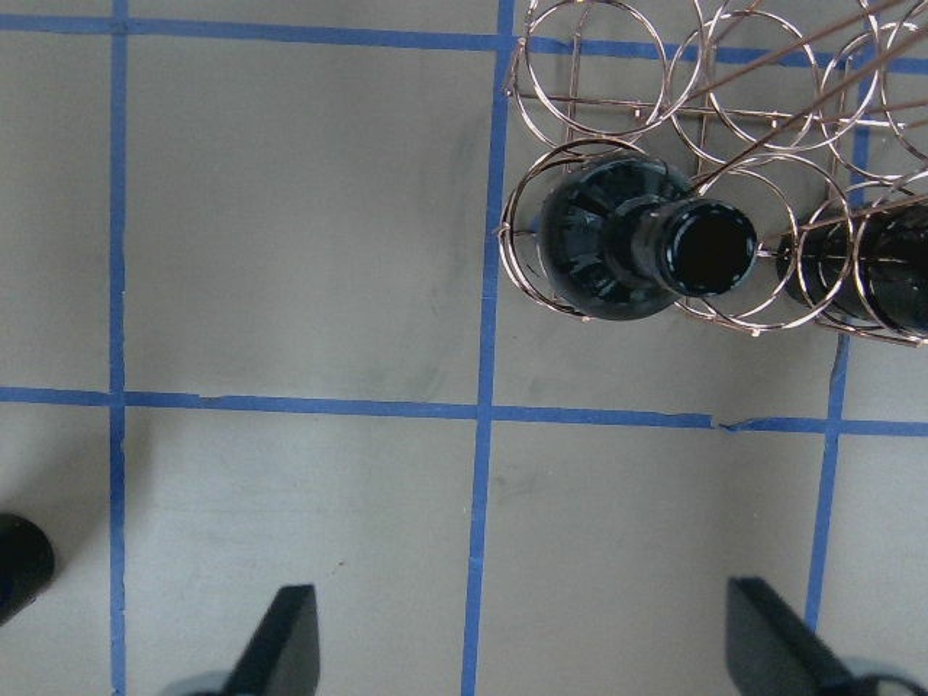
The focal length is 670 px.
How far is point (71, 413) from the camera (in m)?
0.443
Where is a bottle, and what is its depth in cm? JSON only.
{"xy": [630, 242], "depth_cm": 22.5}
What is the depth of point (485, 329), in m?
0.442
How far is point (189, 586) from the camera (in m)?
0.457
